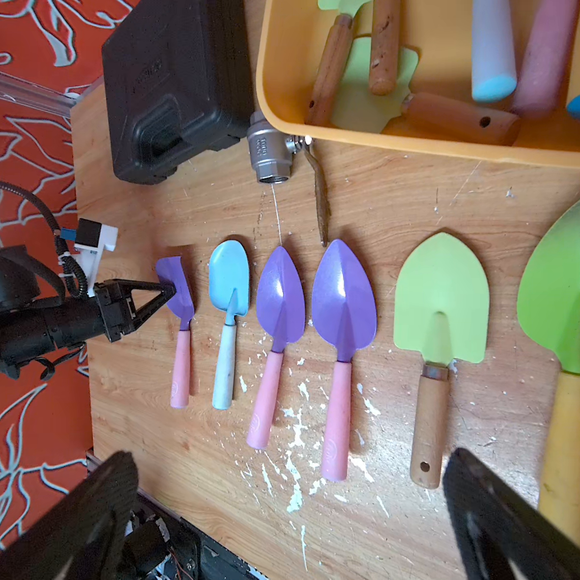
Which image direction, left or right, takes a centred tool away from the purple-bladed shovel at [170, 272]? Return JSON. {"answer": "right"}
Suppose the purple-bladed shovel at [170, 272] was the goal and the gripper had been traveling to the right as the camera sees it. Has it overshot or stopped short? Return JSON. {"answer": "overshot"}
